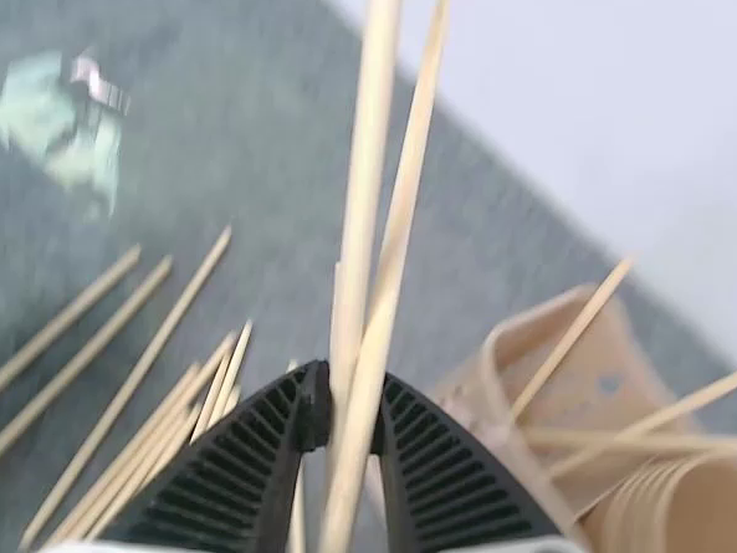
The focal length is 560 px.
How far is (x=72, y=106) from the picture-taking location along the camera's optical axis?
0.379m

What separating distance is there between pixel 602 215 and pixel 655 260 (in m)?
0.058

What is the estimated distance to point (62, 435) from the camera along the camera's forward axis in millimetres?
292

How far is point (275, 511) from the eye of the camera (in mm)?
90

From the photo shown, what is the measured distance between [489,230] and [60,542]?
34.5 centimetres

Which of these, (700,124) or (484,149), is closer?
(700,124)

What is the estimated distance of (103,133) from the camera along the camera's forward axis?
1.239ft

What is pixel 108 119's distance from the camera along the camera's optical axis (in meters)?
0.384

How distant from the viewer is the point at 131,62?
0.411 m

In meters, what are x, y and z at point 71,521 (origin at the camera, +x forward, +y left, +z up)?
(0.275, 0.143, -0.118)

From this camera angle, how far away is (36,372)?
0.989 ft

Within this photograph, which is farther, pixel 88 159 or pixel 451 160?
pixel 451 160

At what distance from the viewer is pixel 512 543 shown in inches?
2.99

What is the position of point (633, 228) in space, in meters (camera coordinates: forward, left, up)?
(0.460, -0.220, 0.040)

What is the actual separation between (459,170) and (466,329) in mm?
146

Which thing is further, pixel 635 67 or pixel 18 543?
pixel 635 67

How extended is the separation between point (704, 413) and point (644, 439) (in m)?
0.259
